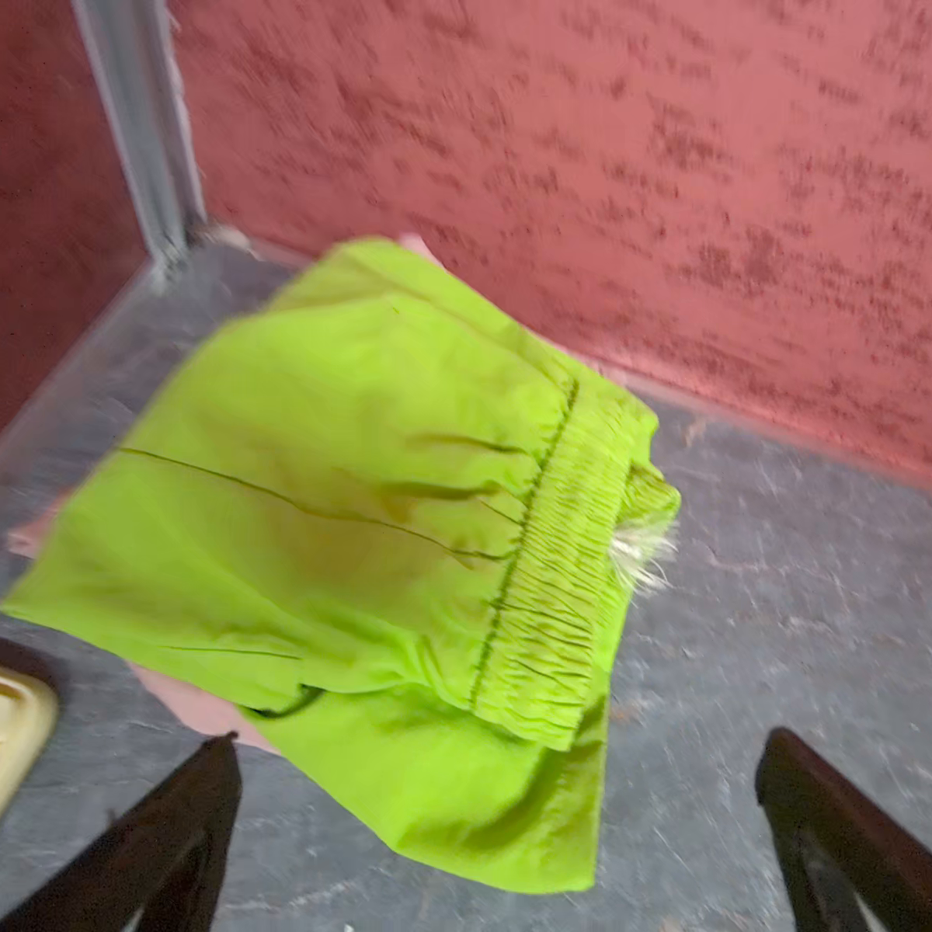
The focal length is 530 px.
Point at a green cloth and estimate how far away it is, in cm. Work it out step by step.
Location: (336, 535)
Edge pixels: (156, 399), (609, 675)
Size in pixels = sqrt((609 - 156)^2 + (675 - 399)^2) = 530 px
Actual size ≈ 26.8 cm
Depth = focal length * actual size / size in pixels = 530 * 26.8 / 530 = 26.8 cm
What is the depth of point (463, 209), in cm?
40.2
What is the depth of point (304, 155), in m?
0.393
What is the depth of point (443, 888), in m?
0.254
